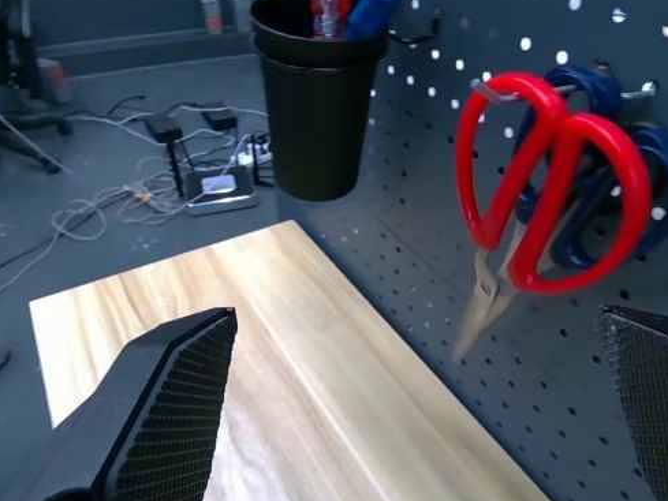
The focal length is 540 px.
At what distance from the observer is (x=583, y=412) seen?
306mm

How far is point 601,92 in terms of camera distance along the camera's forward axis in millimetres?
209

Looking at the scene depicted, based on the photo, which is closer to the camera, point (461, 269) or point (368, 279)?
point (461, 269)

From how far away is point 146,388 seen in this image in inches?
2.78

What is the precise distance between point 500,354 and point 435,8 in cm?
22.4

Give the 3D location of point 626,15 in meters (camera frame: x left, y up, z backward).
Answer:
(-0.116, 0.093, -0.210)

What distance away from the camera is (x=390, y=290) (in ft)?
1.61

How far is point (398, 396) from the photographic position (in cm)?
43.6

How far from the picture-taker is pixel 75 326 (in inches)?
19.99

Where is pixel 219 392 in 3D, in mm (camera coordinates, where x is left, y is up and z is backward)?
(20, -24, -93)

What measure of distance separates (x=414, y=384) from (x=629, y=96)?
29.4 centimetres

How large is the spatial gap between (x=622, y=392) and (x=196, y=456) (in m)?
0.07

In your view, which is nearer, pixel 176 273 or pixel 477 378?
pixel 477 378

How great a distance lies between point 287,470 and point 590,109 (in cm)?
30.8

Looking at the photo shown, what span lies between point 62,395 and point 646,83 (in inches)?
18.00

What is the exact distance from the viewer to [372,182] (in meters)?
0.45

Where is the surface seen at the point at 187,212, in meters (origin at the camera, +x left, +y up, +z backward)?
(0.477, 0.124, -1.801)

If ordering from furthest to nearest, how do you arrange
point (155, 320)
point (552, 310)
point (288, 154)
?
point (155, 320), point (288, 154), point (552, 310)

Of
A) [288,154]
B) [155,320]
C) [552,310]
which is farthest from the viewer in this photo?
[155,320]

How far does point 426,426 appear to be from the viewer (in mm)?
410

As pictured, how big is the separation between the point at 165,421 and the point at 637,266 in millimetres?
229

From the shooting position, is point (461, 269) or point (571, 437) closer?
point (571, 437)

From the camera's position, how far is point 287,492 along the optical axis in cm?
37.2
